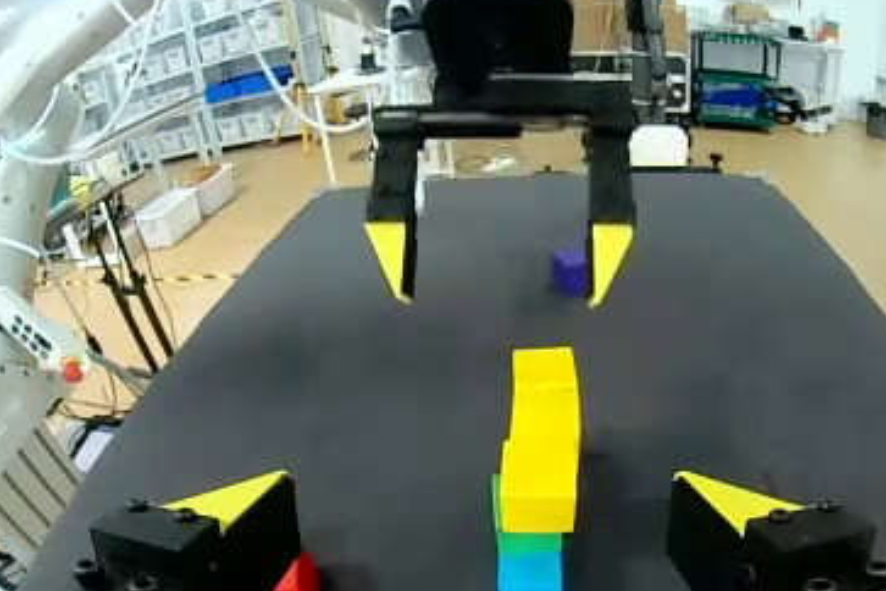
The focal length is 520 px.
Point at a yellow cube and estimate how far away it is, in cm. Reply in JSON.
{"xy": [538, 465], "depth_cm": 20.1}
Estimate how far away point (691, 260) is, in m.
0.500
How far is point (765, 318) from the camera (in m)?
0.409
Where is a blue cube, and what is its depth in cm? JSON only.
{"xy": [525, 575], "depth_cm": 22.0}
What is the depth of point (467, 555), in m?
0.256
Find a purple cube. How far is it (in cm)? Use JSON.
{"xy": [569, 267], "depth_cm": 45.2}
